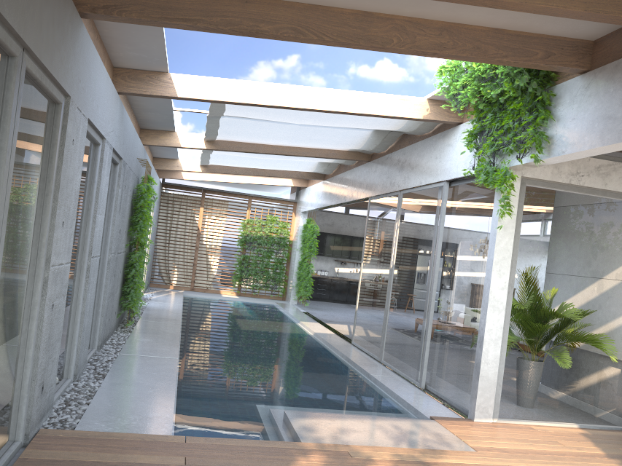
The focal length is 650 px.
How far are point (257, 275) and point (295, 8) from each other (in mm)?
14982

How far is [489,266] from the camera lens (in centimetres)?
685

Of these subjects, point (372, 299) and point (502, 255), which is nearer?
point (502, 255)

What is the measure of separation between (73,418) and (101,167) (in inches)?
100

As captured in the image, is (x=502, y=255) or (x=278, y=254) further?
(x=278, y=254)

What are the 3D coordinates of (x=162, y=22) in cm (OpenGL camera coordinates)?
(-110, 156, -488)

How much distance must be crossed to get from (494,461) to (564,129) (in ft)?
9.81

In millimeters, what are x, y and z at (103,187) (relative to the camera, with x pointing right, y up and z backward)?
(-2190, 480, -6948)

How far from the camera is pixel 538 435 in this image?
21.1 ft

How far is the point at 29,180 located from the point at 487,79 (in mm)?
4371

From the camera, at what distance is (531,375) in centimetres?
692

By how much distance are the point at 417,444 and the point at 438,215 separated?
142 inches

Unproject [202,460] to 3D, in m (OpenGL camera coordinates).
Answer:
(-0.78, -1.63, -4.62)

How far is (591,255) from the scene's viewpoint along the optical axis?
706 centimetres

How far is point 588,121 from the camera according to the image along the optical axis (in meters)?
5.40

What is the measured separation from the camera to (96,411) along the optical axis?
18.4 ft

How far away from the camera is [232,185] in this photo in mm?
19714

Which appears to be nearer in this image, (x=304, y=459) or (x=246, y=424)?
(x=304, y=459)

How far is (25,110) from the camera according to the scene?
3.83 metres

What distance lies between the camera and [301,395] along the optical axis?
24.5ft

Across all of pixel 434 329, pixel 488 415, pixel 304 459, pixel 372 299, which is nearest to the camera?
pixel 304 459

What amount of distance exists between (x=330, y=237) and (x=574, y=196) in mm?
14831

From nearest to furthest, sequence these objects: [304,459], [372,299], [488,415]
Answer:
[304,459] < [488,415] < [372,299]
